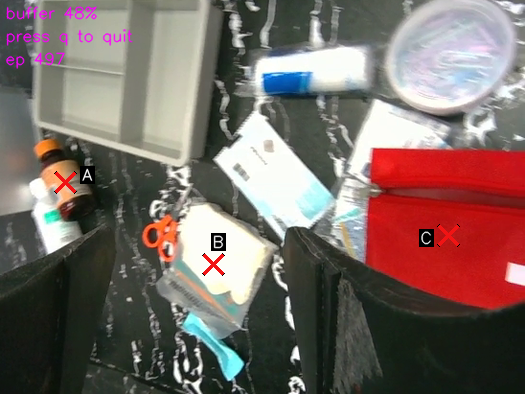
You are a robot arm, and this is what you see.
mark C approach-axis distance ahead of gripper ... 1.5 inches.
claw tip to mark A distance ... 12.6 inches.
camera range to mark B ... 13.8 inches.
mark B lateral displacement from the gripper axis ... 0.2 inches right.
